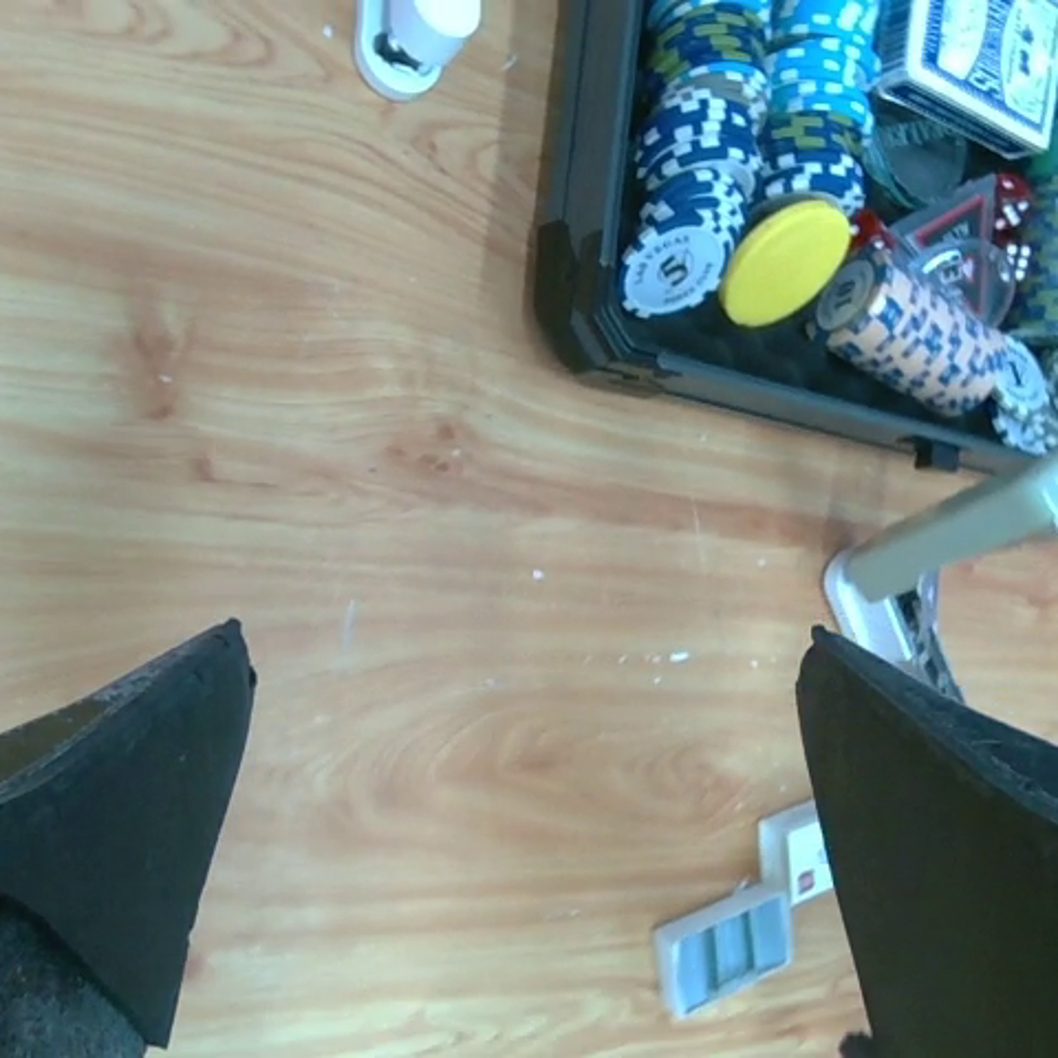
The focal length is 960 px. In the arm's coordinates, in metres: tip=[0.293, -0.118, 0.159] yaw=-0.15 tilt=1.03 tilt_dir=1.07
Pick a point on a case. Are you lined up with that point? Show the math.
Case: pixel (565, 221)
Going straight down, the gripper lands at: (268, 612)
Gap right in the picture: about 0.084 m
Gap up in the picture: about 0.125 m
Picture right, in the arm's axes = (cos(yaw), sin(yaw)) = (cos(-0.15), sin(-0.15)) = (0.989, -0.149)
Picture up, in the arm's axes = (-sin(yaw), cos(yaw)) = (0.149, 0.989)
Move = gap right * picture right + gap up * picture up = 0.084 * (0.989, -0.149) + 0.125 * (0.149, 0.989) = (0.102, 0.111) m
New position = tip + move = (0.293, -0.118) + (0.102, 0.111) = (0.395, -0.007) m
Distance to move = sqrt(0.102^2 + 0.111^2) = 0.151 m
Lined up (within 0.02 m)? 0.151 >= 0.02, so no
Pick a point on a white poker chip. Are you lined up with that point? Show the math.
White poker chip: pixel (671, 267)
Going straight down, the gripper lands at: (268, 612)
Gap right in the picture: about 0.117 m
Gap up in the picture: about 0.113 m
Picture right, in the arm's axes = (cos(yaw), sin(yaw)) = (cos(-0.15), sin(-0.15)) = (0.989, -0.149)
Picture up, in the arm's axes = (-sin(yaw), cos(yaw)) = (0.149, 0.989)
Move = gap right * picture right + gap up * picture up = 0.117 * (0.989, -0.149) + 0.113 * (0.149, 0.989) = (0.133, 0.094) m
New position = tip + move = (0.293, -0.118) + (0.133, 0.094) = (0.426, -0.024) m
Distance to move = sqrt(0.133^2 + 0.094^2) = 0.163 m
Lined up (within 0.02 m)? 0.163 >= 0.02, so no
